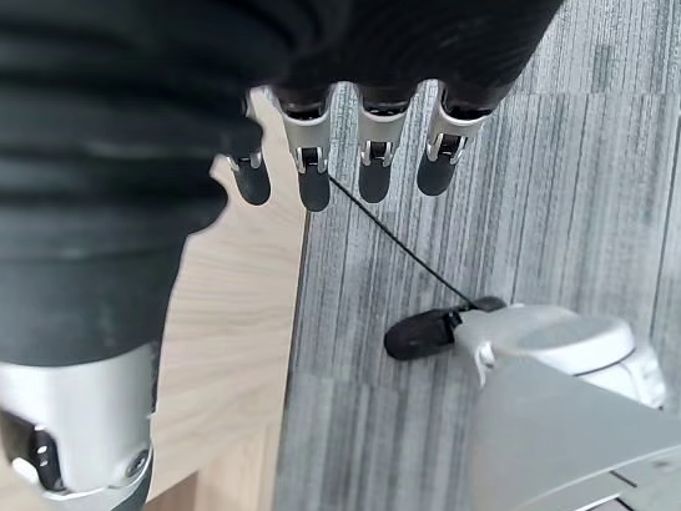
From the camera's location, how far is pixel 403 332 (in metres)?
0.622

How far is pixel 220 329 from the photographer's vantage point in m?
0.397

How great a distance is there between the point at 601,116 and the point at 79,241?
0.723m

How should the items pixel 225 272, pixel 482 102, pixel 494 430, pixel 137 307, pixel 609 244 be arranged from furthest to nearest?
pixel 609 244
pixel 225 272
pixel 494 430
pixel 482 102
pixel 137 307

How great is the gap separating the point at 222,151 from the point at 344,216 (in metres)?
0.613

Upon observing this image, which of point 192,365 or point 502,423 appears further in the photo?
point 192,365

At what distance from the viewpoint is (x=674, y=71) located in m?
0.601

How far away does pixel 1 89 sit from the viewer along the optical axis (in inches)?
1.54

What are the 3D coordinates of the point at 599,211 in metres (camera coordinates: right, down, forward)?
(0.364, -0.061, 0.606)

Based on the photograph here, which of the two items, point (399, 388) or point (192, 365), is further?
point (399, 388)

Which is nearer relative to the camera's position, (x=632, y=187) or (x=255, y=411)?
(x=255, y=411)

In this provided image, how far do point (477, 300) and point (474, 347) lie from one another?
18.1cm

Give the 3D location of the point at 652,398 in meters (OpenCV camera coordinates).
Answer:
(0.251, 0.116, 0.335)

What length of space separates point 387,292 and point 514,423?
42.0 centimetres

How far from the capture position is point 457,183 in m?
0.643

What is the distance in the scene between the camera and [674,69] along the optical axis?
60.1 cm

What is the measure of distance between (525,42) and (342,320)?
0.593 meters

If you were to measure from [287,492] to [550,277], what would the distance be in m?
0.545

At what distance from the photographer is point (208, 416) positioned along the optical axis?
385 mm

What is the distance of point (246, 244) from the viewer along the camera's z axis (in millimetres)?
448

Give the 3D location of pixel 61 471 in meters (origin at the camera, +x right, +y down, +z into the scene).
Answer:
(-0.049, 0.038, 0.062)

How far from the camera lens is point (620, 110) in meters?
0.612

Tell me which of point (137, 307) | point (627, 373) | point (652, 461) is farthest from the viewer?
point (627, 373)
